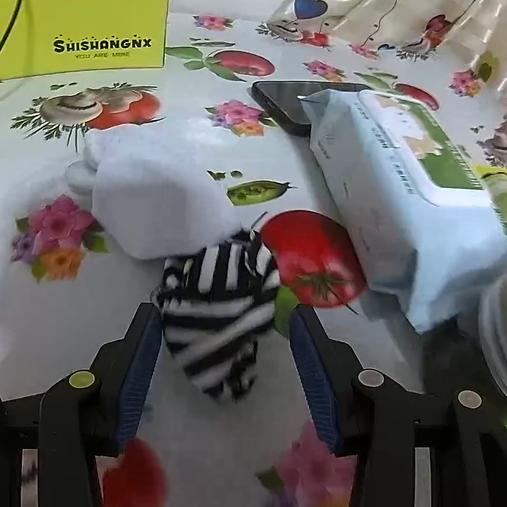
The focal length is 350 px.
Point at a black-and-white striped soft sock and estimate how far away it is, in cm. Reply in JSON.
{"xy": [216, 295], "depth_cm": 12.1}
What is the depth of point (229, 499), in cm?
10.5
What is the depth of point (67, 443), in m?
0.06
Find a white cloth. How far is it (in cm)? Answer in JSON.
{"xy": [154, 201], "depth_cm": 14.7}
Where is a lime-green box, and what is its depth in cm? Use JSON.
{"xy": [94, 23], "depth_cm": 25.9}
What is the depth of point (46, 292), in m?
0.15
